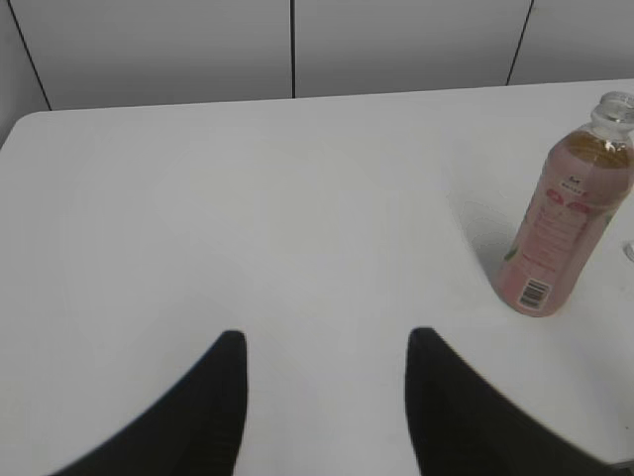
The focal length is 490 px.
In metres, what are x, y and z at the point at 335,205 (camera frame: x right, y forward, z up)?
(0.022, 0.577, 0.019)

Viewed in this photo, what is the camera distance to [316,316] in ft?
1.507

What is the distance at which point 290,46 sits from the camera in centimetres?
77.4

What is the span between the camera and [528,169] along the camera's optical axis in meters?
0.637

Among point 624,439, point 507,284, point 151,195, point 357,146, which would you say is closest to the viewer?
point 624,439

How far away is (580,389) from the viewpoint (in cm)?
41.0

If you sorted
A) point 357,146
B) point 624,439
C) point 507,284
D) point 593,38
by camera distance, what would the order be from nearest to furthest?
point 624,439 < point 507,284 < point 357,146 < point 593,38

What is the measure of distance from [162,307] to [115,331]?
0.148 feet

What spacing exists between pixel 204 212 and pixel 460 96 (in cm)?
45.8

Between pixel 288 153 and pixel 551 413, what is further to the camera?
pixel 288 153

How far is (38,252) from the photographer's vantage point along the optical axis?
518 mm

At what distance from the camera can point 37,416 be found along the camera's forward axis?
1.275 ft

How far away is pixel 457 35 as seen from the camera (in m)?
0.799

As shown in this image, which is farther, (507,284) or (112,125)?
(112,125)

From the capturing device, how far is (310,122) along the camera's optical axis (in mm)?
711

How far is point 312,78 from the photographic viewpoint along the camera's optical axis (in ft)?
2.678

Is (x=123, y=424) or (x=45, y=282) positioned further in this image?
(x=45, y=282)

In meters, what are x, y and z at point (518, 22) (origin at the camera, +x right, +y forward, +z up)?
(0.327, 0.797, 0.323)

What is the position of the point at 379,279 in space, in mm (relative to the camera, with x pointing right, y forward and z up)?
(64, 494, -58)

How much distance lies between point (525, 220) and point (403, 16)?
471 millimetres

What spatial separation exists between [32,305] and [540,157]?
24.54 inches

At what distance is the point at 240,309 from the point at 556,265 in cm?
28.4

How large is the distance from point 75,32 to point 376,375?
2.137 feet
